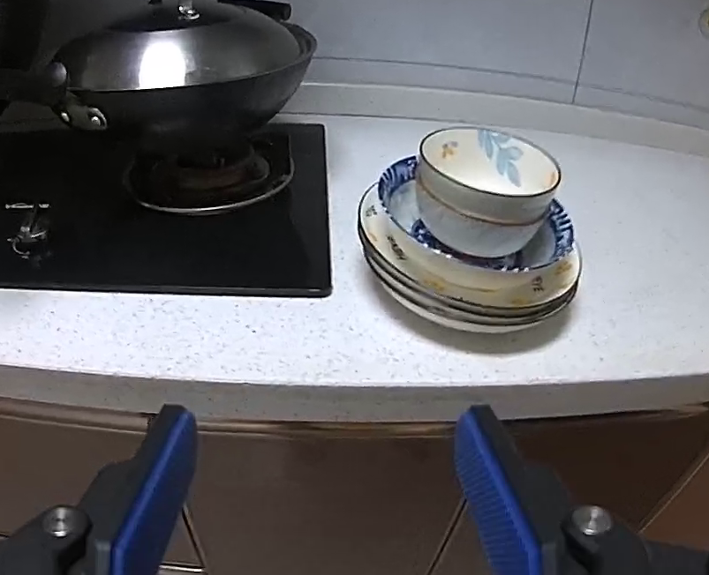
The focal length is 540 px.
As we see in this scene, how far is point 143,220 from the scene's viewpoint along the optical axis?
1.720 feet

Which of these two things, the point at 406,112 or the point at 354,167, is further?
the point at 406,112

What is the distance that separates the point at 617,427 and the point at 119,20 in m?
0.632

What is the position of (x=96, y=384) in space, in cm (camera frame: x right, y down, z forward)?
(-19.4, 7.4, 37.3)

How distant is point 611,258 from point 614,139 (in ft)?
1.378

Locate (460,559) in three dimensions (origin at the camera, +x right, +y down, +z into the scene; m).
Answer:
(0.138, 0.348, 0.624)

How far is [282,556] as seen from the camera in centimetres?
58.7

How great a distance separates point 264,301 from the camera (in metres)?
0.446

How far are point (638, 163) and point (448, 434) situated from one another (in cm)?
60.5

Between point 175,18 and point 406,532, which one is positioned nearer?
point 175,18

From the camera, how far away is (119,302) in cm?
42.9

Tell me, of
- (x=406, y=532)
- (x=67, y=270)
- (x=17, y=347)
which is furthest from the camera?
(x=406, y=532)

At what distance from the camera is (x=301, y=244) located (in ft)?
1.675

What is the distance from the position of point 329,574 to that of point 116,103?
0.595 meters

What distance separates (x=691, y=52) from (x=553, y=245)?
678 millimetres

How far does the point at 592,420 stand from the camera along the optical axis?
1.447ft

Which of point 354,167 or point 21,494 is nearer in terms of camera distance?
point 21,494

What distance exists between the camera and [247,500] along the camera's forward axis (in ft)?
1.618

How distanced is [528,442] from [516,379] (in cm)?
9.7

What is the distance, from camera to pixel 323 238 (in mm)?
519

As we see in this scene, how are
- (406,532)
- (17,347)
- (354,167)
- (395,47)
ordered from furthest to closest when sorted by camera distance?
(395,47) → (354,167) → (406,532) → (17,347)

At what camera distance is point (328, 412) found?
399mm

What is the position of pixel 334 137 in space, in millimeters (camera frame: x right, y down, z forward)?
(-27, -208, 731)
